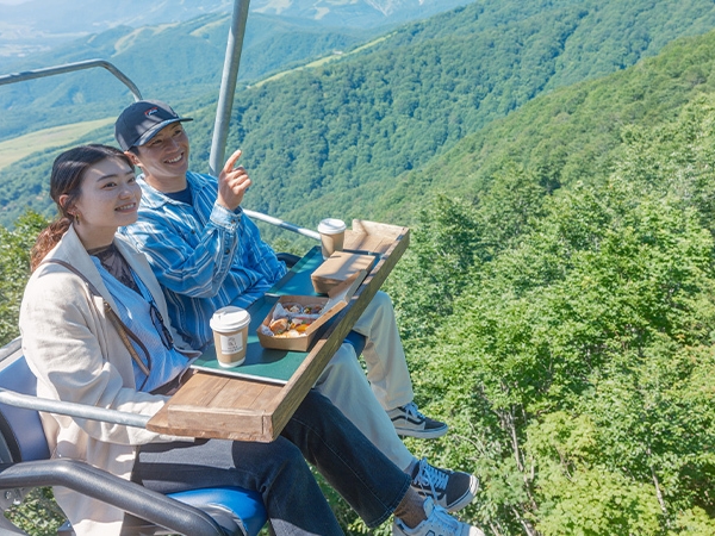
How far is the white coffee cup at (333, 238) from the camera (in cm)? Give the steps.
Opposite edges: (327, 218), (327, 258)
Physical size: about 18.2 cm
Size in the image = 258 - 218 = 40 px
Focal length: about 620 px
Distance from the camera = focal length * physical size / size in the image = 620 * 18.2 / 40 = 282.1 cm
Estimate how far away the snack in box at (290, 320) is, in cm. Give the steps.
Opposite edges: (259, 332), (322, 306)
Physical size: about 24.1 cm
Size in the image = sqrt((322 - 259)^2 + (332 - 306)^2) = 68 px
Distance from the camera = focal length * physical size / size in the image = 620 * 24.1 / 68 = 219.7 cm
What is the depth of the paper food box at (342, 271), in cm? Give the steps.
Opposite edges: (314, 289), (376, 256)
Physical size: about 28.8 cm
Size in the image = sqrt((376 - 314)^2 + (289 - 256)^2) = 70 px
Distance from the camera = focal length * physical size / size in the image = 620 * 28.8 / 70 = 255.1 cm
